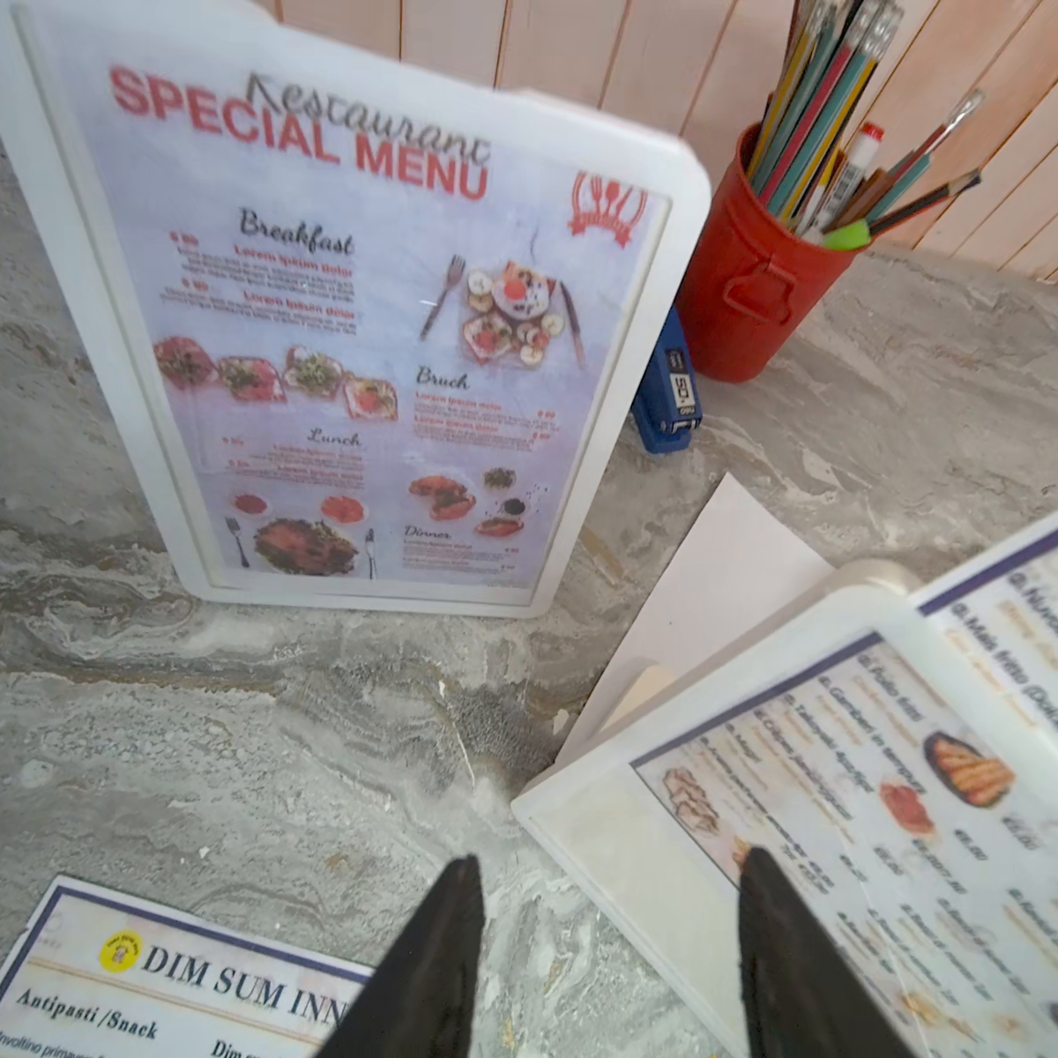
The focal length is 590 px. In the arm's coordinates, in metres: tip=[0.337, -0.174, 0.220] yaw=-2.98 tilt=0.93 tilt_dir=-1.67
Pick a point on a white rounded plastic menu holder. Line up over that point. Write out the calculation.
White rounded plastic menu holder: pixel (368, 420)
Spot straight below the gripper: (469, 842)
Error right in the image ≈ -0.057 m
Error up in the image ≈ 0.126 m
Image right, in the arm's axes = (cos(yaw), sin(yaw)) = (cos(-2.98), sin(-2.98)) = (-0.987, -0.161)
Image up, in the arm's axes = (-sin(yaw), cos(yaw)) = (0.161, -0.987)
Move = error right · image right + error up · image up = -0.057 · (-0.987, -0.161) + 0.126 · (0.161, -0.987) = (0.077, -0.115) m
Target = tip + move = (0.337, -0.174) + (0.077, -0.115) = (0.414, -0.289) m
Distance to move = √(0.077² + (-0.115)²) = 0.138 m
Lined up before the move (within 0.02 m)? 0.138 ≥ 0.02, so no
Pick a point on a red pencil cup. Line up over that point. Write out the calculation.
Red pencil cup: pixel (756, 280)
Spot straight below the gripper: (469, 842)
Error right in the image ≈ 0.130 m
Error up in the image ≈ 0.274 m
Image right, in the arm's axes = (cos(yaw), sin(yaw)) = (cos(-2.98), sin(-2.98)) = (-0.987, -0.161)
Image up, in the arm's axes = (-sin(yaw), cos(yaw)) = (0.161, -0.987)
Move = error right · image right + error up · image up = 0.130 · (-0.987, -0.161) + 0.274 · (0.161, -0.987) = (-0.084, -0.291) m
Target = tip + move = (0.337, -0.174) + (-0.084, -0.291) = (0.253, -0.465) m
Distance to move = √((-0.084)² + (-0.291)²) = 0.303 m
Lined up before the move (within 0.02 m)? 0.303 ≥ 0.02, so no
